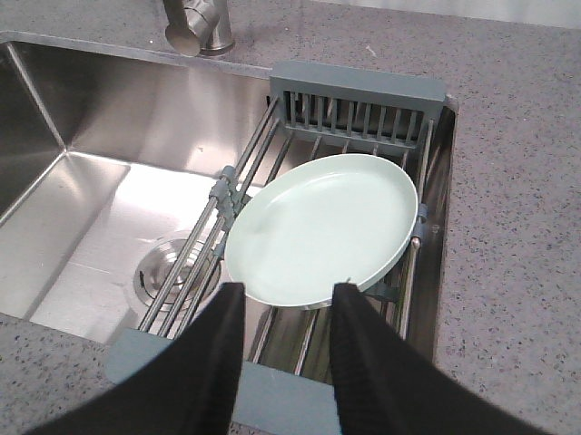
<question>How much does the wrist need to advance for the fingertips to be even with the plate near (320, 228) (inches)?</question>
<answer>Close to 10.6 inches.</answer>
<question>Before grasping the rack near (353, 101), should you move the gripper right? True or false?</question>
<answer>True</answer>
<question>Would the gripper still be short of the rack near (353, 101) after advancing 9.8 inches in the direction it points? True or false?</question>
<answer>True</answer>
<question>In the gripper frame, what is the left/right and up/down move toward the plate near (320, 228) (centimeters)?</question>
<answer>Move 3.3 centimeters to the right and 9.8 centimeters down.</answer>
